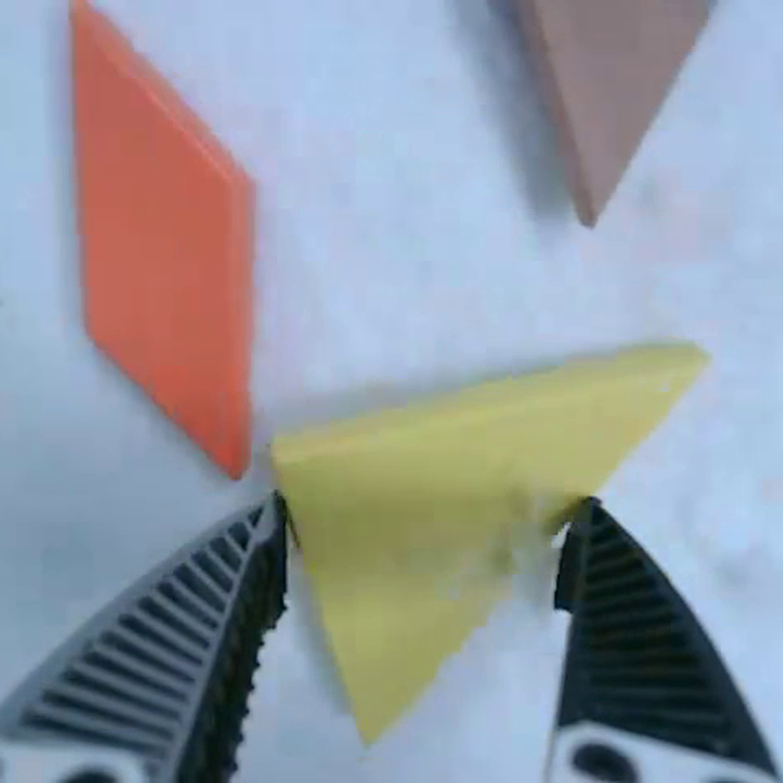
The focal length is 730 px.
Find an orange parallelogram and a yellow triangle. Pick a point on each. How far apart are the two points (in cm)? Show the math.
Orange parallelogram: pixel (168, 312), depth ≈ 11.7 cm
Yellow triangle: pixel (460, 473), depth ≈ 11.7 cm
Difference in the image plane ≈ 5.3 cm
Depth difference = 11.7 − 11.7 = 0.0 cm
Straight-line distance = √(difference in the image plane² + depth difference²) = √(5.3² + 0.0²) = 5.3 cm
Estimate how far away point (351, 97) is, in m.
0.11
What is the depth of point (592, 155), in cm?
10.1
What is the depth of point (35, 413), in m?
0.14
